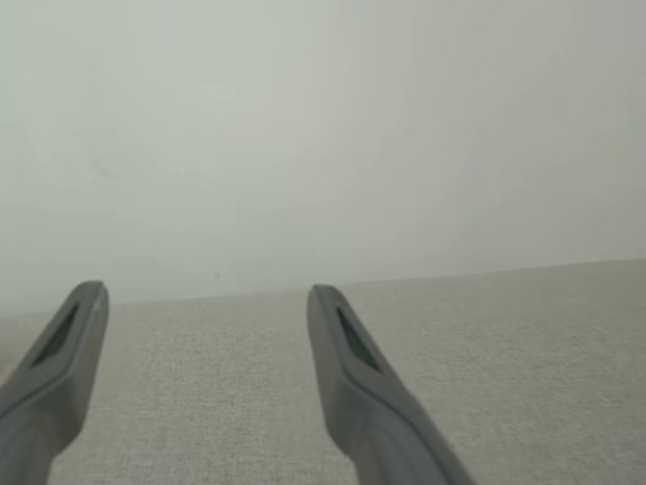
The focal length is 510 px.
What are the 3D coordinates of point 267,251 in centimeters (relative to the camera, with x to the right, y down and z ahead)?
(-7.6, 1.2, 70.6)

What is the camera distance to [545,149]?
2.214ft

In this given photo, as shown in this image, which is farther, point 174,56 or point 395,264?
point 395,264

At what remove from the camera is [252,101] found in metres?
0.618

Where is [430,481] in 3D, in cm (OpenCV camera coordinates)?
(1.3, 2.9, 6.8)

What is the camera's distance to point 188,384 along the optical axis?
31.8 centimetres

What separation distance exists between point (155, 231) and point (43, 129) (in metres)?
0.200

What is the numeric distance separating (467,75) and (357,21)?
142mm

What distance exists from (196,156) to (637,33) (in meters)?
0.513

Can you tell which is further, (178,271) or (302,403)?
(178,271)

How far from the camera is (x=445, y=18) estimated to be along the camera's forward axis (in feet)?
1.963

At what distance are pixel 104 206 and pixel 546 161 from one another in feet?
1.840

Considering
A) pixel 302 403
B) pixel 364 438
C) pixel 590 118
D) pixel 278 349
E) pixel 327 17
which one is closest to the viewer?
pixel 364 438

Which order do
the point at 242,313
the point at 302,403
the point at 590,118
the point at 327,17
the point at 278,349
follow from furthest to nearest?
the point at 590,118
the point at 327,17
the point at 242,313
the point at 278,349
the point at 302,403

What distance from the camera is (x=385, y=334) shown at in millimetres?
367

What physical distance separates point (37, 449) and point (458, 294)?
0.376 meters

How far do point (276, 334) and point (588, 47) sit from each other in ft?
1.630

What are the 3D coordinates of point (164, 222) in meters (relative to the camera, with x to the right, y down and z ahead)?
(-0.214, -0.027, 0.675)

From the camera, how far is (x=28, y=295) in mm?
705

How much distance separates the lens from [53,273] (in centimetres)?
69.3

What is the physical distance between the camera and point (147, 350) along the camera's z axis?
1.181 feet

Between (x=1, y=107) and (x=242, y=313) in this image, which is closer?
(x=242, y=313)

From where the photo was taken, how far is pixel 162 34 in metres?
0.575
